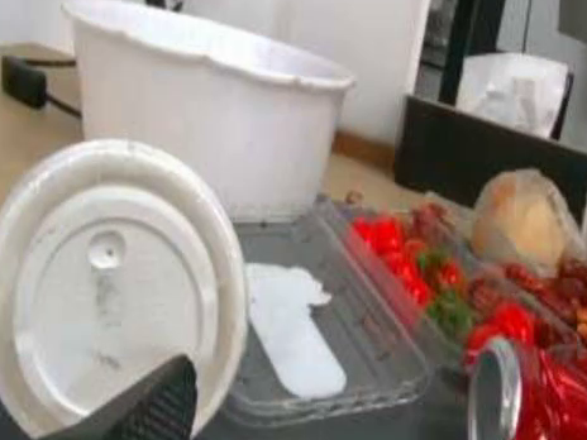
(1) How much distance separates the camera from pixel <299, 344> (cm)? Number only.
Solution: 33
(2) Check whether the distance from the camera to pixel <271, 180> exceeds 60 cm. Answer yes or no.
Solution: No.
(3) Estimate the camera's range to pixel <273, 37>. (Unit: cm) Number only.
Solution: 79
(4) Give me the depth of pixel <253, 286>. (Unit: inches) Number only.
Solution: 15
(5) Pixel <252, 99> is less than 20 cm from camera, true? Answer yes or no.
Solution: No.
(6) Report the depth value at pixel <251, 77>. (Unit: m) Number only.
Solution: 0.42
